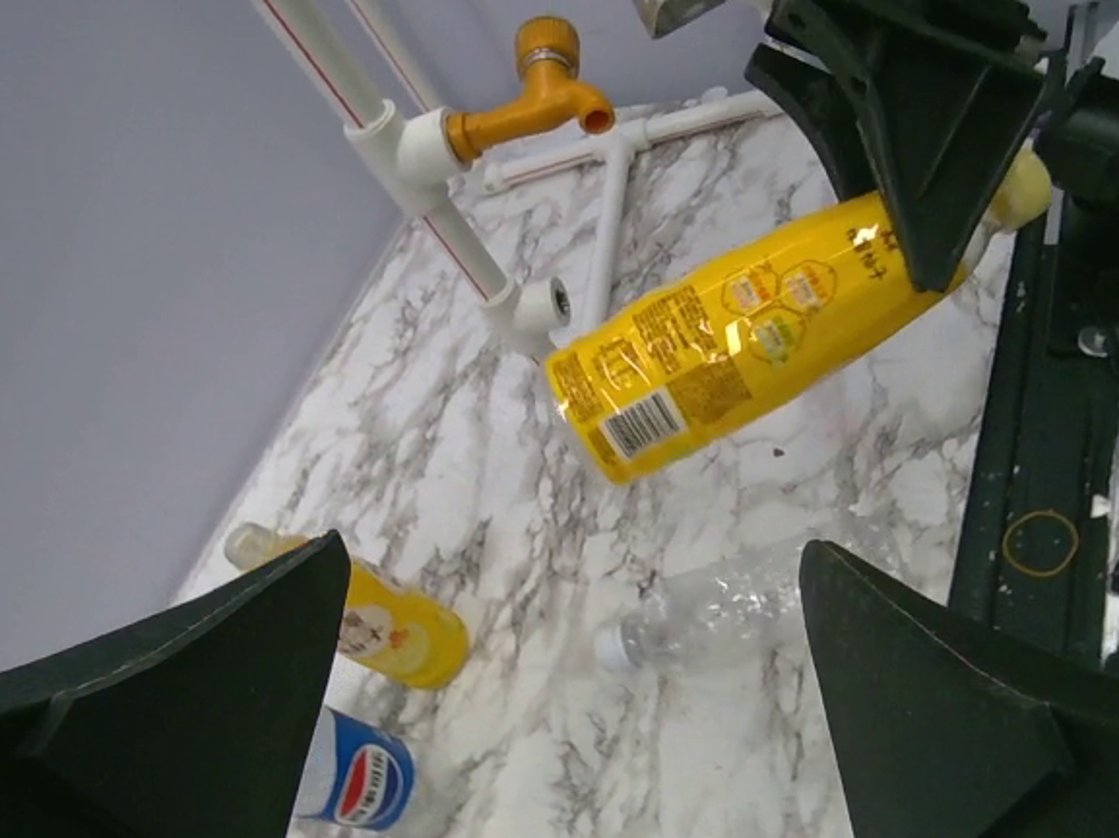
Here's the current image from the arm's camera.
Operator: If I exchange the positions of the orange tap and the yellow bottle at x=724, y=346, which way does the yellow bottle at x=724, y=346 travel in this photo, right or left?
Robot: Left
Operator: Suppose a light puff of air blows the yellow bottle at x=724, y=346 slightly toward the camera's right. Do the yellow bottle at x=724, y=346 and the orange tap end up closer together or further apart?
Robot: Further apart
